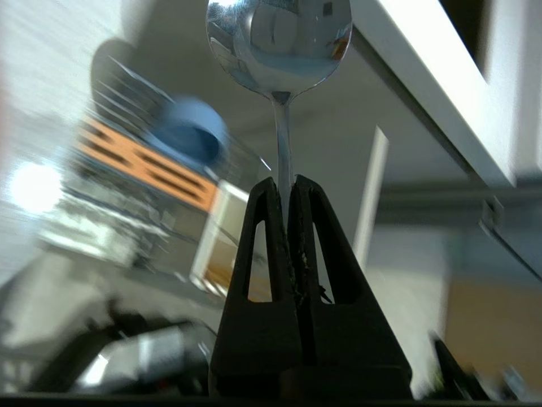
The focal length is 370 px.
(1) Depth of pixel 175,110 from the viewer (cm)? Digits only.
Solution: 51.1
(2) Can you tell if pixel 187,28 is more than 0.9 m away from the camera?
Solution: No
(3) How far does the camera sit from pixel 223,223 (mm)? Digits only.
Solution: 582
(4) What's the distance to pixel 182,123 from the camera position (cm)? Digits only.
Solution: 52.1
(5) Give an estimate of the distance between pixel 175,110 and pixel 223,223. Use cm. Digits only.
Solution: 18.6
